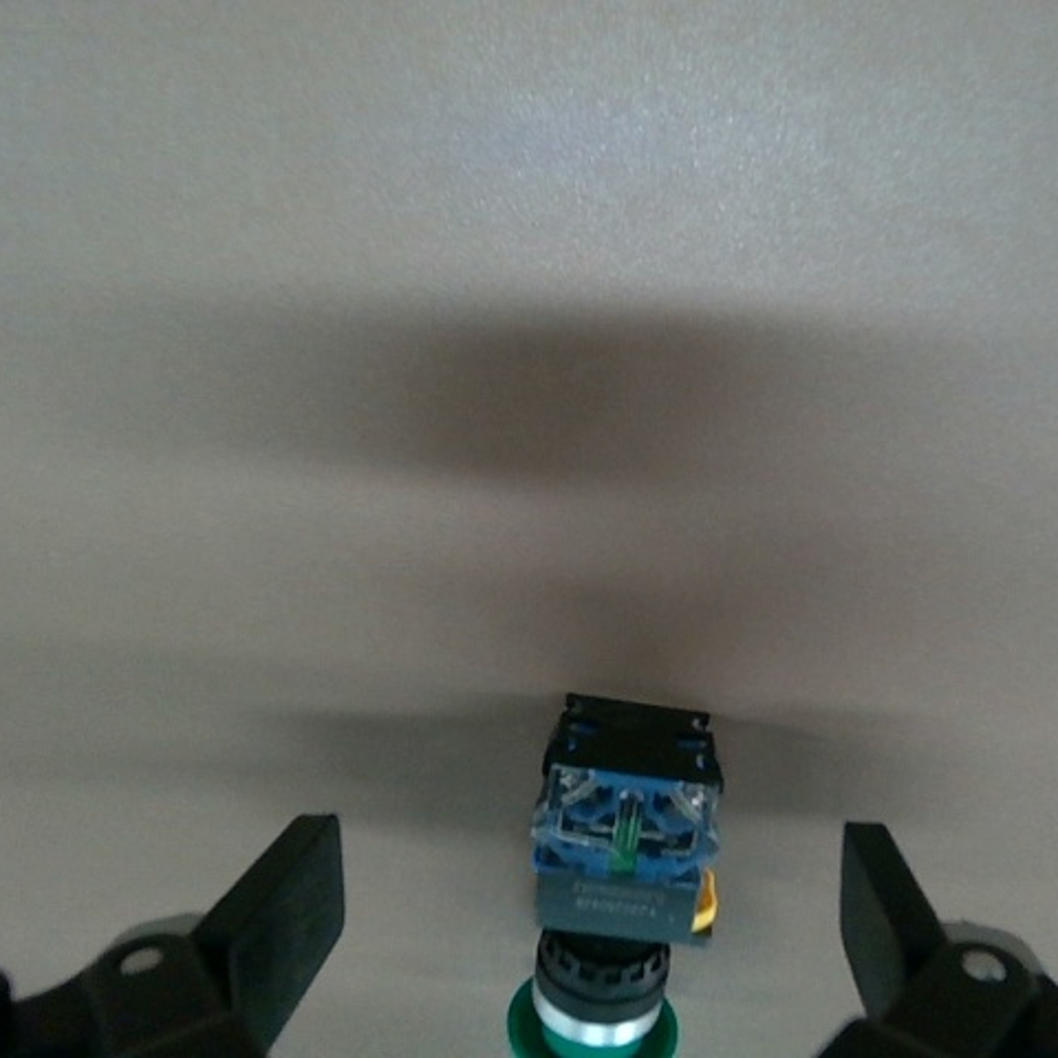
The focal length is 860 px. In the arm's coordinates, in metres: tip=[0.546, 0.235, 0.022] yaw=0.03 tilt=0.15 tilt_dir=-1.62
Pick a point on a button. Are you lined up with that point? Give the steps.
Button: pixel (618, 884)
Going straight down, the gripper lands at: (600, 837)
Gap right in the picture ≈ 0.003 m
Gap up in the picture ≈ -0.010 m
Picture right, in the arm's axes = (cos(yaw), sin(yaw)) = (cos(0.03), sin(0.03)) = (1.000, 0.030)
Picture up, in the arm's axes = (-sin(yaw), cos(yaw)) = (-0.030, 1.000)
Move = gap right × picture right + gap up × picture up = 0.003 × (1.000, 0.030) + (-0.010) × (-0.030, 1.000) = (0.003, -0.010) m
Target = tip + move = (0.546, 0.235) + (0.003, -0.010) = (0.549, 0.225) m
Length of the move = √(0.003² + (-0.010)²) = 0.010 m
Lined up (within 0.02 m)? 0.010 < 0.02, so yes
